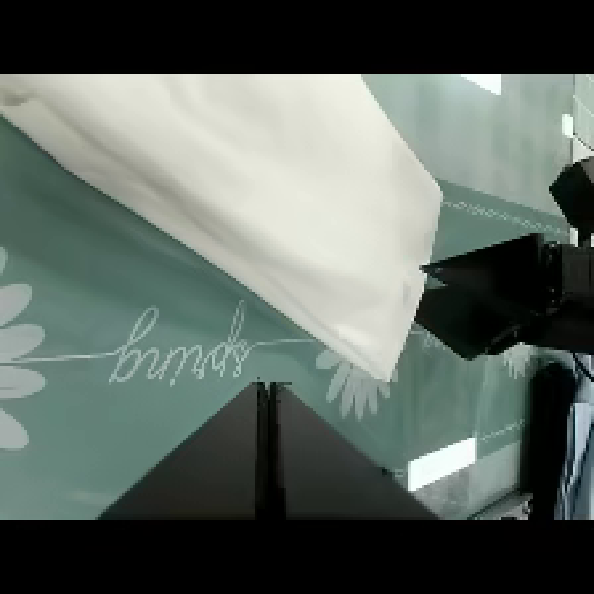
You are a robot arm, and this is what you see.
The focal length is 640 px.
Prompt: Is the spot at pixel x=86, y=473 nearer to the point the photo was taken from than the spot at pixel x=449, y=430?
Response: Yes.

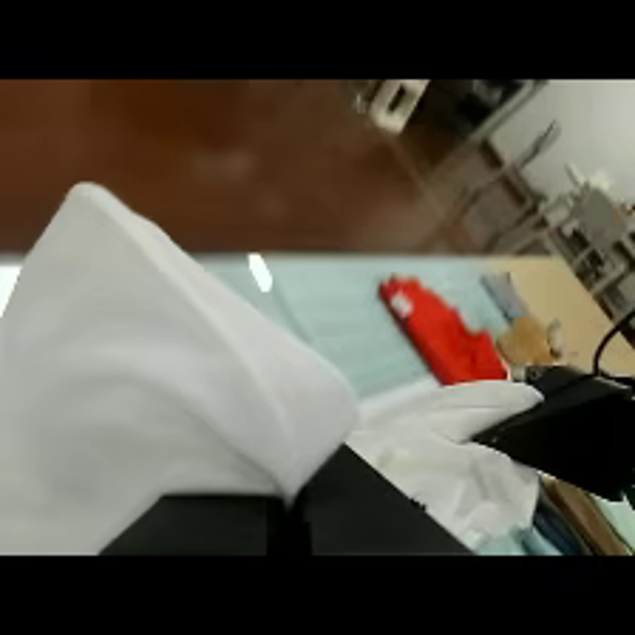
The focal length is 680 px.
Prompt: Is the spot at pixel x=474, y=321 nearer to the point the photo was taken from than the spot at pixel x=392, y=304?
Response: No.

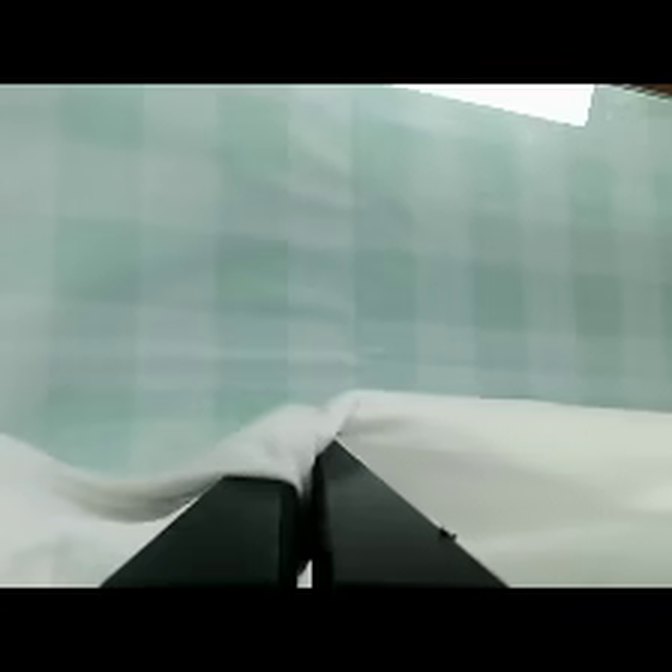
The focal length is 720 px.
Prompt: Is the spot at pixel x=391, y=334 nearer to the point the photo was taken from than the spot at pixel x=601, y=259?
Response: Yes.

